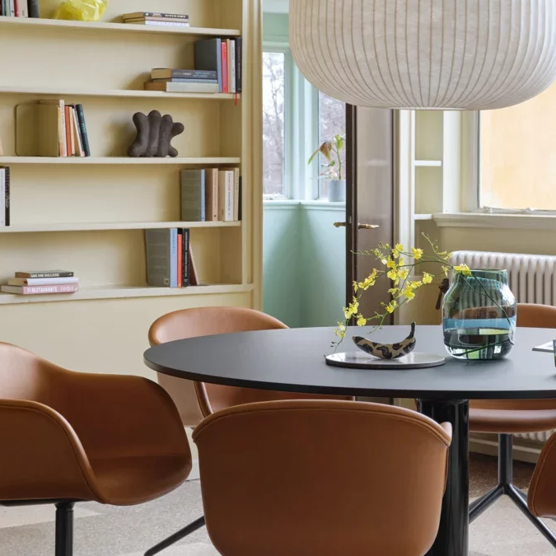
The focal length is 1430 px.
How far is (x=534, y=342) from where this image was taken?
4.45m

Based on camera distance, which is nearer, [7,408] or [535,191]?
[7,408]

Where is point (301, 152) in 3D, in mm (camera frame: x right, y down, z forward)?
(153, -825, 9384)

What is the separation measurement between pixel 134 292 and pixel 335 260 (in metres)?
3.00

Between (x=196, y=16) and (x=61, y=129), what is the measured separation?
3.16 feet

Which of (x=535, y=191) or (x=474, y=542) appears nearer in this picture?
(x=474, y=542)

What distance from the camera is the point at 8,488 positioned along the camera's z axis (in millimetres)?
3787

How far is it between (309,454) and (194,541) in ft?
7.30

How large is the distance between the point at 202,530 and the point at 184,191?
1.73 m

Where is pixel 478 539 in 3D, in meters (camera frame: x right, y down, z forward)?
(0.73, 0.96, 5.23)

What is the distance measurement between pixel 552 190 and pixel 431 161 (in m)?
0.64

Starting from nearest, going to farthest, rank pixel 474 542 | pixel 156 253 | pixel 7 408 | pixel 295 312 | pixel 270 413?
pixel 270 413 → pixel 7 408 → pixel 474 542 → pixel 156 253 → pixel 295 312

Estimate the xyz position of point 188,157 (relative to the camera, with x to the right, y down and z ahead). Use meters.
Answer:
(-0.40, -0.54, 6.38)

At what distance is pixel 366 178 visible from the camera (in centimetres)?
679

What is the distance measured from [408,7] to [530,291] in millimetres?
2879

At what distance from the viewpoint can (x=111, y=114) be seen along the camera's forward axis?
6.29m

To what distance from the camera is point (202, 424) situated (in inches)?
125

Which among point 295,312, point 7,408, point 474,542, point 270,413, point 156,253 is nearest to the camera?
point 270,413

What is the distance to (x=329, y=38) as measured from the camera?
402cm

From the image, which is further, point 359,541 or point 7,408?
point 7,408

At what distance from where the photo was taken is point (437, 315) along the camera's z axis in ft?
23.6

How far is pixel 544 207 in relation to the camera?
692 cm

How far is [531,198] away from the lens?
6.97 meters
